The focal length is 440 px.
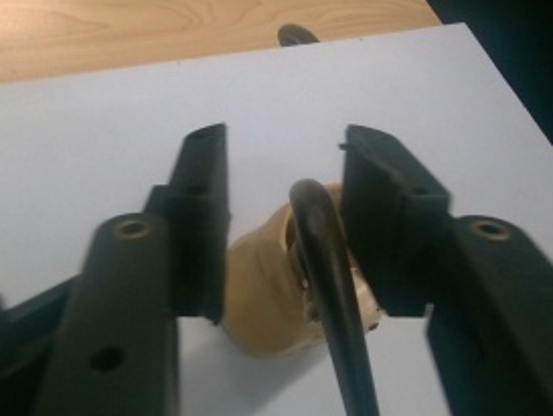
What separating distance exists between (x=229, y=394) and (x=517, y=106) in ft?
1.517

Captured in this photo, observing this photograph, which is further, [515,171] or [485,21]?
[485,21]

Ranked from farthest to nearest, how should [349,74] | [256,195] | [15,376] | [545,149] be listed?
[545,149] > [349,74] > [256,195] > [15,376]

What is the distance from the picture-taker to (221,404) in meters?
0.225

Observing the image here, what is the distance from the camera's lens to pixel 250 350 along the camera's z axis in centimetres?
23.0

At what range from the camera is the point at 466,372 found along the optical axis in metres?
0.069

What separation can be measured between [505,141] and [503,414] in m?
0.466

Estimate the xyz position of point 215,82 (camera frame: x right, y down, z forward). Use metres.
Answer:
(-0.044, -0.091, 0.316)

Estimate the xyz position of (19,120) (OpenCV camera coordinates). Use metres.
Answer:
(-0.143, -0.049, 0.237)

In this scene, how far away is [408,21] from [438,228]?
50.6cm

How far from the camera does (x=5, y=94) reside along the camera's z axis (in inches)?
9.43

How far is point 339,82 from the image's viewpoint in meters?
0.381

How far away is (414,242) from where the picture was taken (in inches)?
3.44

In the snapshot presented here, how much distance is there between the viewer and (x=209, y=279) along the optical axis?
0.290 ft

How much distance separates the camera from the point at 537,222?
430 millimetres

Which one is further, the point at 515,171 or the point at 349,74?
the point at 515,171

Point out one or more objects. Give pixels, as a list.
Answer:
- dark curved handle (331, 297)

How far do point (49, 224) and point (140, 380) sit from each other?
0.198 metres
